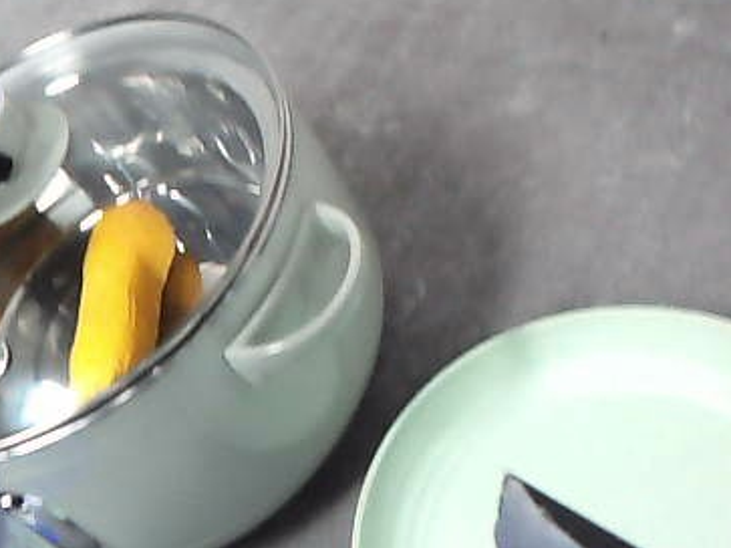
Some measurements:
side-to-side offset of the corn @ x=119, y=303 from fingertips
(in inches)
It's 2.4 inches to the left.

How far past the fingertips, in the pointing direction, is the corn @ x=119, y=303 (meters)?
About 0.284 meters along the axis.

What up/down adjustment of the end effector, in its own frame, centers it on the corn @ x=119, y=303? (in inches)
You'd move 2.8 inches down.

